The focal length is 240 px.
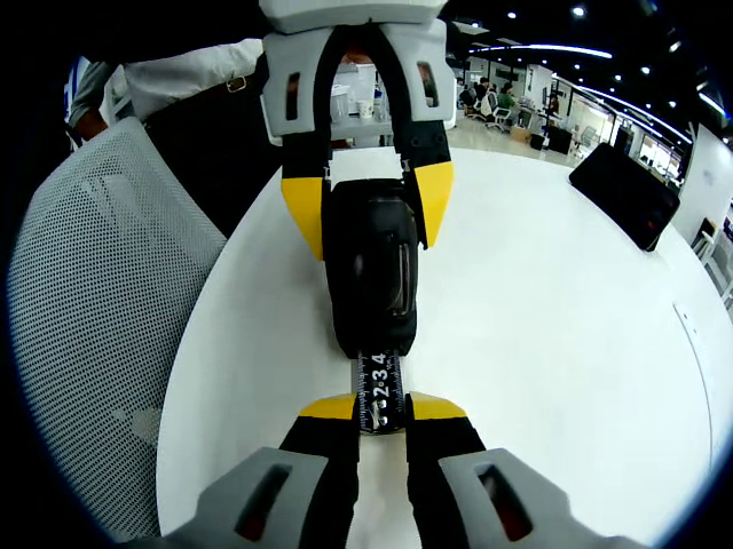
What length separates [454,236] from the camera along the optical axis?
22.1cm

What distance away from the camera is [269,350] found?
0.480ft

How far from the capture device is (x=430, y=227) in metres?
0.127

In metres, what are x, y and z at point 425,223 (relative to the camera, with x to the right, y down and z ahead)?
(0.027, -0.030, 0.126)

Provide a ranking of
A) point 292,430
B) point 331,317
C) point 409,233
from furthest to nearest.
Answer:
point 331,317, point 409,233, point 292,430

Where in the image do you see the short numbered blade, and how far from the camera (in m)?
(379,379), 0.118 m

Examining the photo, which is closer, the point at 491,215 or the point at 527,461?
the point at 527,461

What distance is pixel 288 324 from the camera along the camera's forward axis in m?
0.161

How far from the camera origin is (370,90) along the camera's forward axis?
860 mm

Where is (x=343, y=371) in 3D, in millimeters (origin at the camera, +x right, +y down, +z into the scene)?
(-19, 54, 137)

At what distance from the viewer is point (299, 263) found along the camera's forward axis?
203 millimetres

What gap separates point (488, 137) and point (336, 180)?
12.293 ft

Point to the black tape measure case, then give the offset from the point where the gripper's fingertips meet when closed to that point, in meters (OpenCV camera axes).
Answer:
(370, 275), offset (-0.006, -0.064, -0.019)

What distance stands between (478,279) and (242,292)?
19.5 cm

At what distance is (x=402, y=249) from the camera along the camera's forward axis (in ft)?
0.347

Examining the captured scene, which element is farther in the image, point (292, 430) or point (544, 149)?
point (544, 149)

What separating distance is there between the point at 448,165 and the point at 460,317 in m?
0.100

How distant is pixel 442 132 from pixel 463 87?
513.5 centimetres

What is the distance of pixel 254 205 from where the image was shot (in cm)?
29.2
